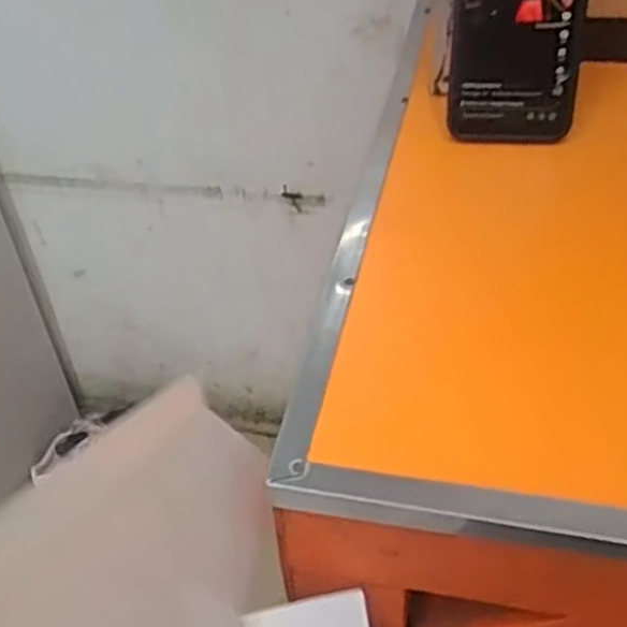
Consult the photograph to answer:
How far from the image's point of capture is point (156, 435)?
1.080ft

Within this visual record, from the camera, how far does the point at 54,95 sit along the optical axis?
3.633 ft

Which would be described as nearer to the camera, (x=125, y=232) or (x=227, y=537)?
(x=227, y=537)

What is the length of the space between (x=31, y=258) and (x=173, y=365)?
30.4cm

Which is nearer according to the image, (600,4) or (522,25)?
(522,25)

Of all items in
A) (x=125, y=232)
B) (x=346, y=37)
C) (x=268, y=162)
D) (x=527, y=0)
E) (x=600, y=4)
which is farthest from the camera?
(x=125, y=232)

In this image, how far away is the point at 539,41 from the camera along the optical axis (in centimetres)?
53.8

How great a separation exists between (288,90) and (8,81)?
1.294 feet

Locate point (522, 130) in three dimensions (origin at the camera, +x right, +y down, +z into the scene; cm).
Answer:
(14.2, -12.5, 55.7)

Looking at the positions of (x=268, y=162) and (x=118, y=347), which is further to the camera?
(x=118, y=347)

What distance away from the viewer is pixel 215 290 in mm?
1281

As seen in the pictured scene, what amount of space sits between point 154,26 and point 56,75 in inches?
6.39

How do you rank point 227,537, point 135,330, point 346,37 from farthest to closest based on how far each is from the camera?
1. point 135,330
2. point 346,37
3. point 227,537

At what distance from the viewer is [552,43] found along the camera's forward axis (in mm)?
536

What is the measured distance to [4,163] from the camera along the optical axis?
3.890 ft

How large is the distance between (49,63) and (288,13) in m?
0.340

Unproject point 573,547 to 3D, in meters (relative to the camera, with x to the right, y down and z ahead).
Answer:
(0.110, 0.099, 0.344)

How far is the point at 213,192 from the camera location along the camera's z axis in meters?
1.162

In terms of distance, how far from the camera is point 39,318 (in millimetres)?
1339

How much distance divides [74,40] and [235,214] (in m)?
0.318

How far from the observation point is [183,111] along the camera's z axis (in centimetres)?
109.2

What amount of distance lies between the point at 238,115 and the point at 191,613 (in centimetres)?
82.7

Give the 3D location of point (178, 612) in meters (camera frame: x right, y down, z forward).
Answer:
(-0.058, 0.129, 0.343)
